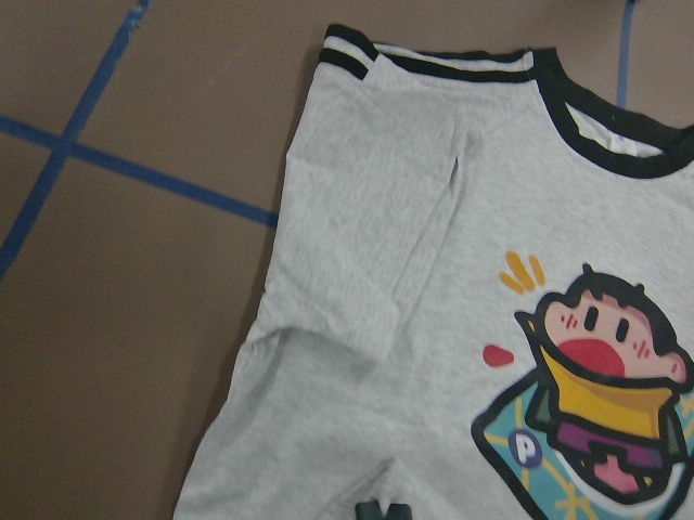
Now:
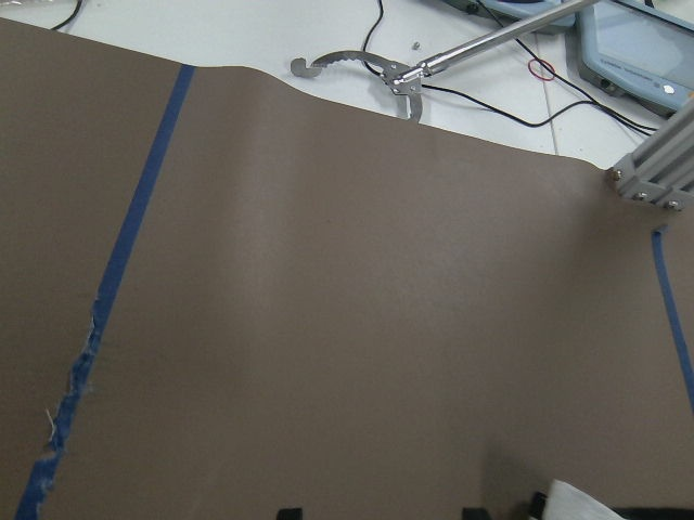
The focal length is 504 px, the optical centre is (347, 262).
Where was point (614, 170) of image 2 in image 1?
out of view
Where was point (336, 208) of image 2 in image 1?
out of view
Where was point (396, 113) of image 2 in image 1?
out of view
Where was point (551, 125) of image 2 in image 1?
out of view
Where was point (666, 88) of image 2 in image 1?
out of view
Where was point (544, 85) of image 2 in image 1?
out of view
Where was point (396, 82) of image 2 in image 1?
out of view
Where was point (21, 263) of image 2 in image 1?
out of view
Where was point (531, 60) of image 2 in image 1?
out of view
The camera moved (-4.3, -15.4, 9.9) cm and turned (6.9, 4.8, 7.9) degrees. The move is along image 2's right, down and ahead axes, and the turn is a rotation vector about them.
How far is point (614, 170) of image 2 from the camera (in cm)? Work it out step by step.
Same point in image 1: out of view, so can't triangulate
Estimated depth ≈ 43.5 cm
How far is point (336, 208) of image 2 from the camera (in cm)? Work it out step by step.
Same point in image 1: out of view, so can't triangulate
Estimated depth ≈ 35.5 cm
